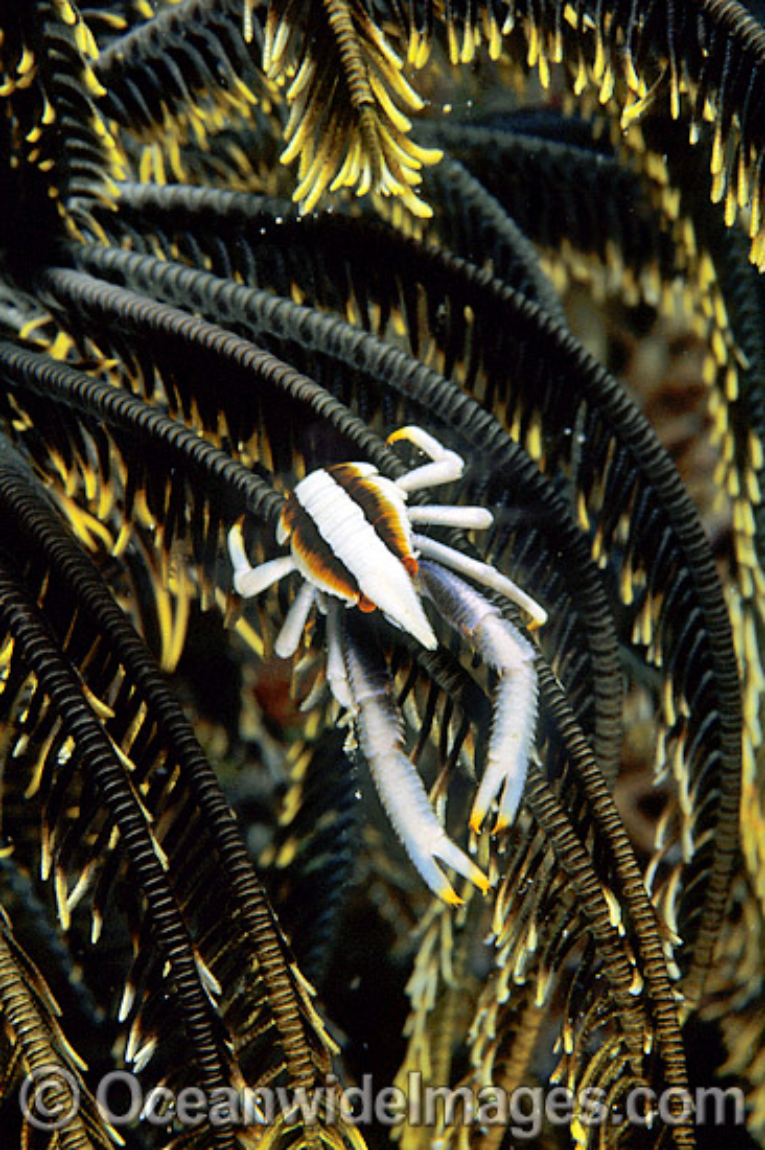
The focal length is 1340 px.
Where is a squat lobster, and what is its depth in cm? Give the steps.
Location: (396, 582)
Opposite edges: (341, 465), (488, 887)
Apparent size = √((488 - 341)² + (887 - 465)²) = 447 px
Actual size ≈ 3.0 cm
Depth = focal length × actual size / apparent size = 1340 × 3.0 / 447 = 9.0 cm
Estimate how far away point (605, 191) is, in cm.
13.1
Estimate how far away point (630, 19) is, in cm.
10.0
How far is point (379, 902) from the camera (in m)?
0.12
